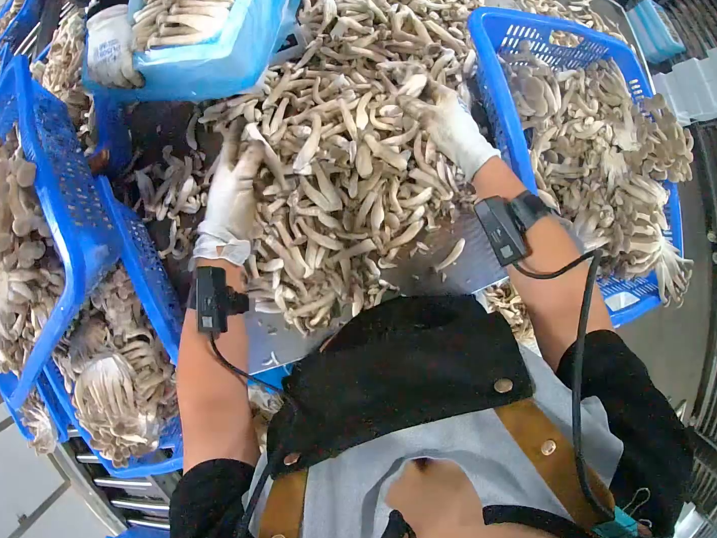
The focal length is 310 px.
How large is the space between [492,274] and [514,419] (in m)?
0.42

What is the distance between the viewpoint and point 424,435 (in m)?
0.21

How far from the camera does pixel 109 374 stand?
1.297ft

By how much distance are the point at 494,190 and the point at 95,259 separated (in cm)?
52.7

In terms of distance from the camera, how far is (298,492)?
177 millimetres

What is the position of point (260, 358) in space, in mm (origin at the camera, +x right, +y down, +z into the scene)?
(-198, 182, 591)

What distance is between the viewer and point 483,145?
32.2 cm

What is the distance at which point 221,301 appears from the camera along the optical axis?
0.31 metres

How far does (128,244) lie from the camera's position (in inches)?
15.90

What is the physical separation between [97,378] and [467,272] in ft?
2.35

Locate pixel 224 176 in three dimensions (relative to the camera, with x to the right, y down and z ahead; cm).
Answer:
(-15.8, -11.2, 33.3)

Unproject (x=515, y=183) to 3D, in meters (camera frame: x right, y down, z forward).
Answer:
(0.180, -0.097, 0.311)

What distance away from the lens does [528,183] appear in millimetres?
381

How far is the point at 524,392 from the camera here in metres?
0.19

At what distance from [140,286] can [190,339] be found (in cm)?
19.5

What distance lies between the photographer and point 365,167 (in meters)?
0.51
